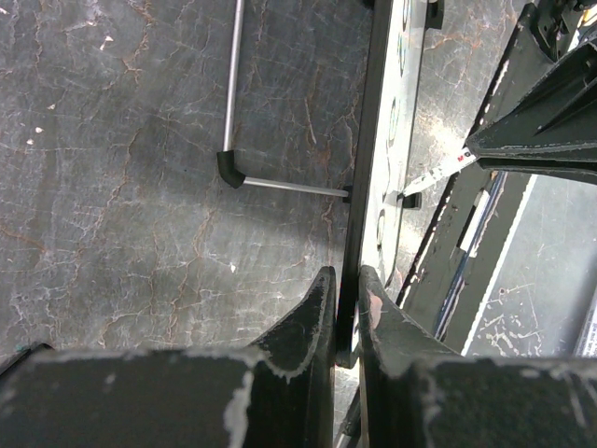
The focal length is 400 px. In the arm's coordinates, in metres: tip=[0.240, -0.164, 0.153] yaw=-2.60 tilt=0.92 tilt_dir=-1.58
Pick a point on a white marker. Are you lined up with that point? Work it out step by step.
White marker: pixel (457, 162)
Spot straight below the gripper: (224, 229)
Gap right in the image ≈ 0.115 m
Gap up in the image ≈ 0.042 m
Image right, in the arm's axes = (cos(yaw), sin(yaw)) = (cos(-2.60), sin(-2.60)) = (-0.857, -0.516)
Image up, in the arm's axes = (-sin(yaw), cos(yaw)) = (0.516, -0.857)
Move = gap right · image right + gap up · image up = 0.115 · (-0.857, -0.516) + 0.042 · (0.516, -0.857) = (-0.077, -0.095) m
New position = tip + move = (0.240, -0.164) + (-0.077, -0.095) = (0.163, -0.259) m
Distance to move = √((-0.077)² + (-0.095)²) = 0.122 m
Lined up (within 0.02 m)? 0.122 ≥ 0.02, so no
